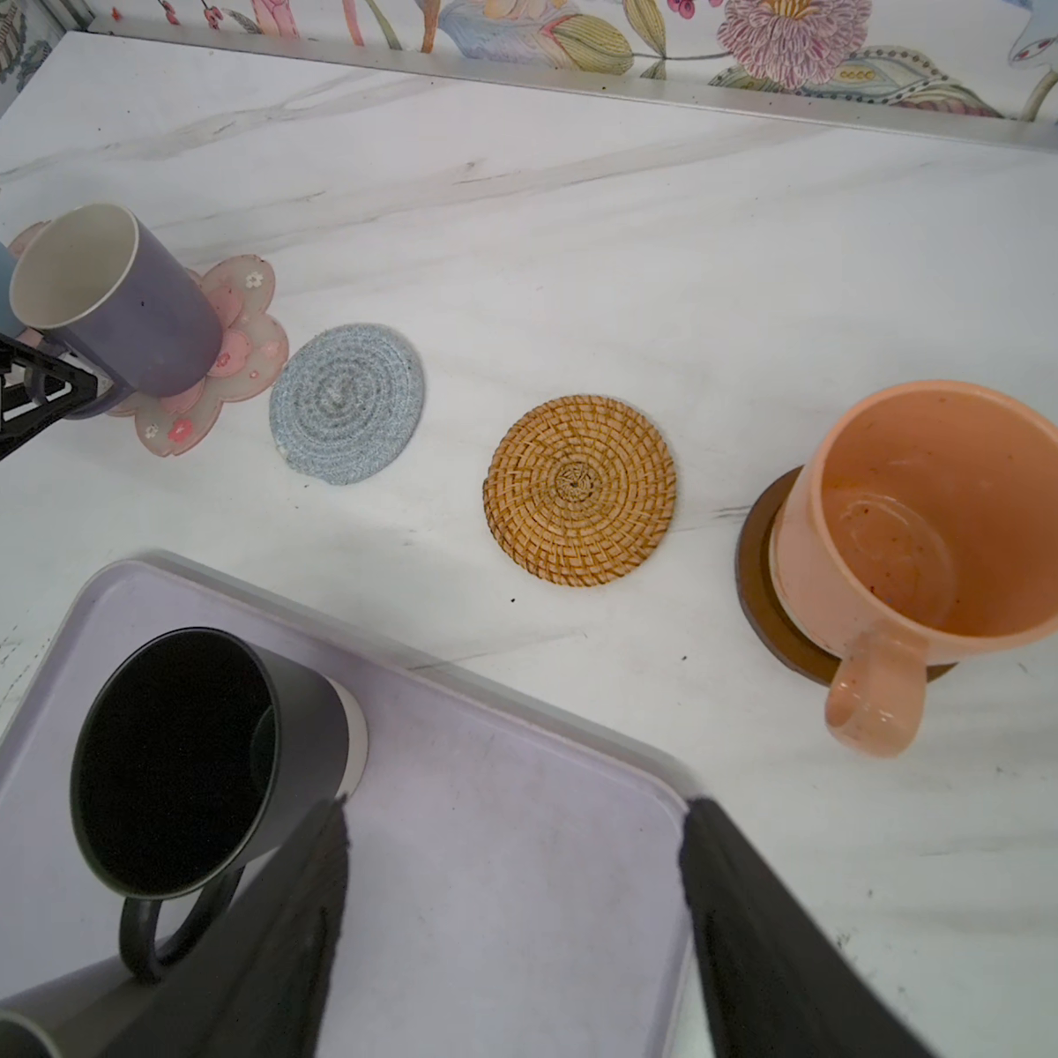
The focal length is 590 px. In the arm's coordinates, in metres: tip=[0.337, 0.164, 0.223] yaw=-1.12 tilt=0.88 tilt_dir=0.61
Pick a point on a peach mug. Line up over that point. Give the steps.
Peach mug: at (940, 531)
Going straight down, the gripper lands at: (591, 800)
Offset right in the picture ~ 0.166 m
Offset up in the picture ~ 0.109 m
Picture right, in the arm's axes = (cos(yaw), sin(yaw)) = (cos(-1.12), sin(-1.12)) = (0.436, -0.900)
Picture up, in the arm's axes = (-sin(yaw), cos(yaw)) = (0.900, 0.436)
Move = offset right * picture right + offset up * picture up = 0.166 * (0.436, -0.900) + 0.109 * (0.900, 0.436) = (0.170, -0.102) m
New position = tip + move = (0.337, 0.164) + (0.170, -0.102) = (0.507, 0.062) m
Distance to move = sqrt(0.170**2 + (-0.102)**2) = 0.198 m
Lined up to begin with (within 0.02 m)? 0.198 >= 0.02, so no
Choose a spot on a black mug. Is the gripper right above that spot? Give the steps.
Black mug: at (223, 736)
Going straight down, the gripper lands at: (591, 800)
Offset right in the picture ~ -0.178 m
Offset up in the picture ~ 0.025 m
Picture right, in the arm's axes = (cos(yaw), sin(yaw)) = (cos(-1.12), sin(-1.12)) = (0.436, -0.900)
Picture up, in the arm's axes = (-sin(yaw), cos(yaw)) = (0.900, 0.436)
Move = offset right * picture right + offset up * picture up = -0.178 * (0.436, -0.900) + 0.025 * (0.900, 0.436) = (-0.055, 0.171) m
New position = tip + move = (0.337, 0.164) + (-0.055, 0.171) = (0.282, 0.335) m
Distance to move = sqrt((-0.055)**2 + 0.171**2) = 0.180 m
Lined up (within 0.02 m)? 0.180 >= 0.02, so no
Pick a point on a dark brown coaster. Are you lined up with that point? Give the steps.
Dark brown coaster: at (793, 648)
Going straight down, the gripper lands at: (591, 800)
Offset right in the picture ~ 0.098 m
Offset up in the picture ~ 0.063 m
Picture right, in the arm's axes = (cos(yaw), sin(yaw)) = (cos(-1.12), sin(-1.12)) = (0.436, -0.900)
Picture up, in the arm's axes = (-sin(yaw), cos(yaw)) = (0.900, 0.436)
Move = offset right * picture right + offset up * picture up = 0.098 * (0.436, -0.900) + 0.063 * (0.900, 0.436) = (0.099, -0.061) m
New position = tip + move = (0.337, 0.164) + (0.099, -0.061) = (0.436, 0.103) m
Distance to move = sqrt(0.099**2 + (-0.061)**2) = 0.116 m
Lined up (within 0.02 m)? 0.116 >= 0.02, so no
